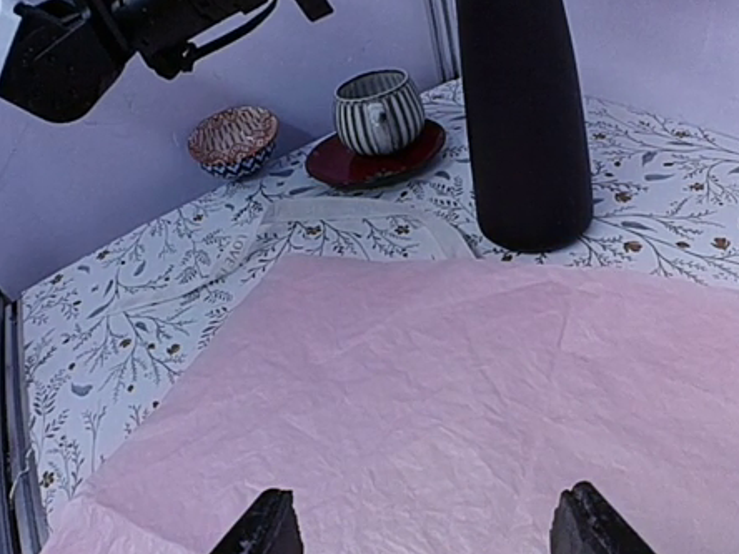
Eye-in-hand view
1. Give your best guess for how wide the mug located at 376,105 is. In metres, please. Format: JSON
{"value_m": 0.093}
2. Tell me: the mug located at 376,105 or the black vase located at 518,55, which is nearer the camera? Format: JSON
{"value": "black vase"}
3. Which object, the small bowl located at 233,142 or the pink wrapping paper located at 425,401, has more distance to the camera? Format: JSON
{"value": "small bowl"}
